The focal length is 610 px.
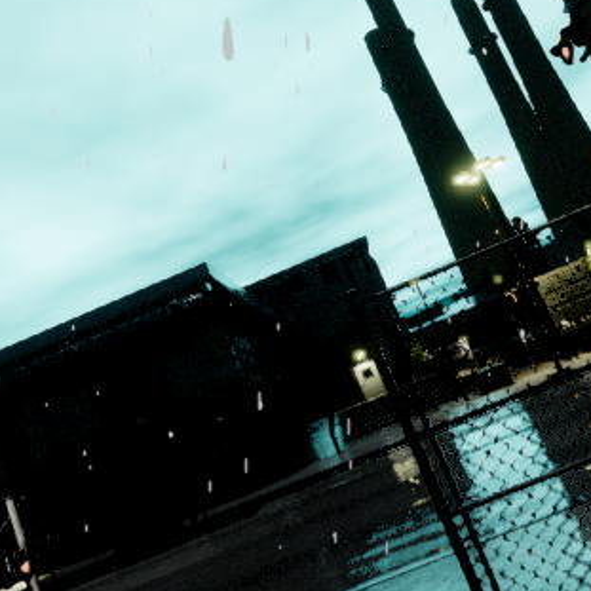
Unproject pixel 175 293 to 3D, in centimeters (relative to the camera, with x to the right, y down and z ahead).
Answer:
(-576, -5, 2954)

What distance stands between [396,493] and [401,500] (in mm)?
1155

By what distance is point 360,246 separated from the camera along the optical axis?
58883 millimetres

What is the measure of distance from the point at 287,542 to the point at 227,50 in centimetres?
1420

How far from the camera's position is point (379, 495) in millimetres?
15500

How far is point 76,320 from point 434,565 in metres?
25.0

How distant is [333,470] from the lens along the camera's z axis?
76.6ft

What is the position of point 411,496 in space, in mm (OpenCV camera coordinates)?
(2651, 4598, 13698)

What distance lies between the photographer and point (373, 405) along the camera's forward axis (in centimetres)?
3470

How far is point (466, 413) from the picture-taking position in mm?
23040

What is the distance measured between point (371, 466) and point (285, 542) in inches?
299

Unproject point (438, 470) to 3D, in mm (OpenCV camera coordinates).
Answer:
(3701, 4539, 15574)

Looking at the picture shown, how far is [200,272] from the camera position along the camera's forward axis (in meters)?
29.0

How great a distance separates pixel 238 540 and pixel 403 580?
10.7 m

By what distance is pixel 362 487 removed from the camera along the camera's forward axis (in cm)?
1774

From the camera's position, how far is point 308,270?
197 ft

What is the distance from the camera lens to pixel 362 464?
22863 mm

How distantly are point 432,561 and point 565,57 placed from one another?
12.7 meters
